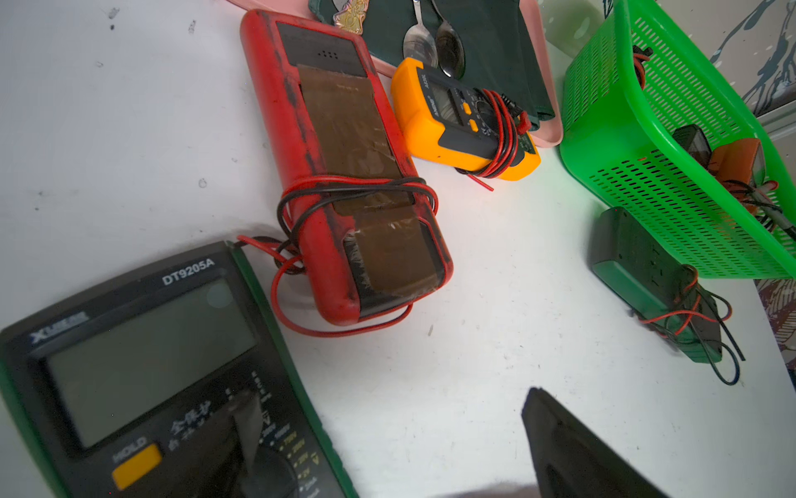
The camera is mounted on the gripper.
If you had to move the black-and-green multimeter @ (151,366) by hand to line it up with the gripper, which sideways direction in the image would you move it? Right.
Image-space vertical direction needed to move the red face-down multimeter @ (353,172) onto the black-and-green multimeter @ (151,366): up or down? Down.
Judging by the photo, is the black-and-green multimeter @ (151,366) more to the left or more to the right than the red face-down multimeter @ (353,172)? Left.
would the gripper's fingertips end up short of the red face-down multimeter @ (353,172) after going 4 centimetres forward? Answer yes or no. Yes.
